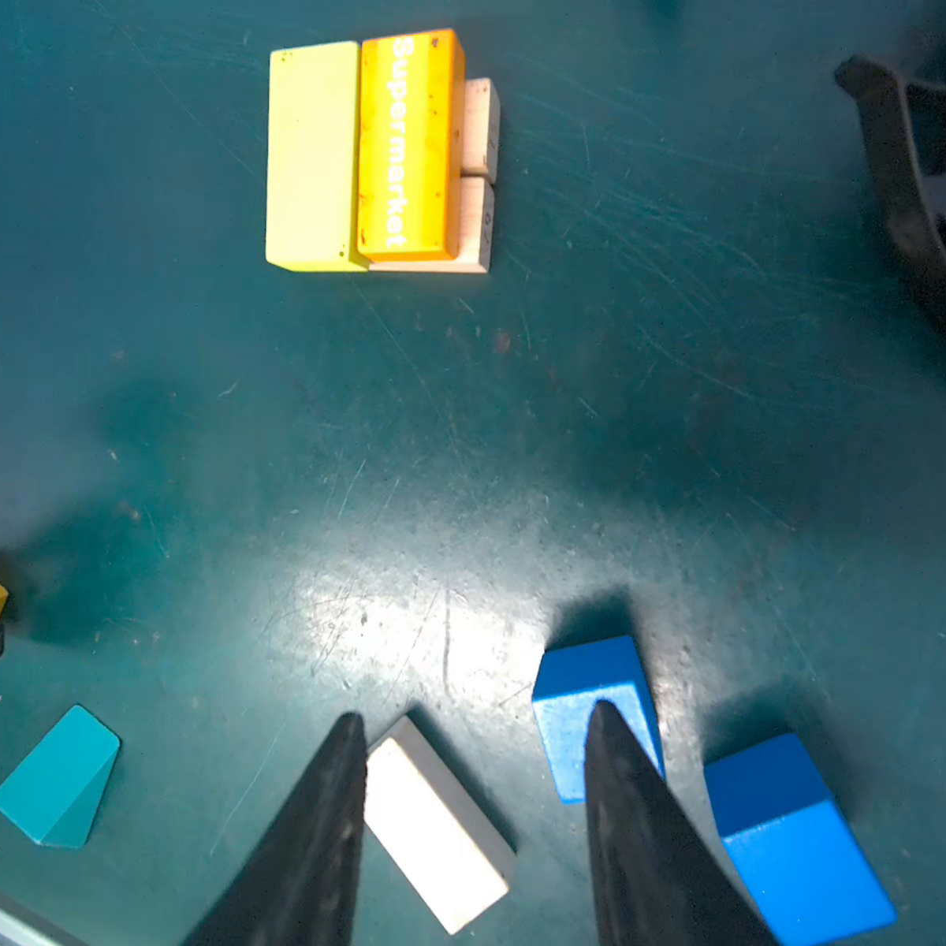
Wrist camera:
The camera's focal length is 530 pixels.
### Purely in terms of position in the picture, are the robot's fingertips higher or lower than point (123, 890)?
The robot's fingertips are higher in the picture.

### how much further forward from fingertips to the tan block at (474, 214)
0.114 m ahead.

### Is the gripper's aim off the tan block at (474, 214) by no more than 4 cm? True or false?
false

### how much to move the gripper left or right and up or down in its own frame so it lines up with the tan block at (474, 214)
Go 0.007 m to the right and 0.070 m up.

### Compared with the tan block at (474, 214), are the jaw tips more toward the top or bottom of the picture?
The jaw tips are closer to the bottom edge than the tan block at (474, 214).

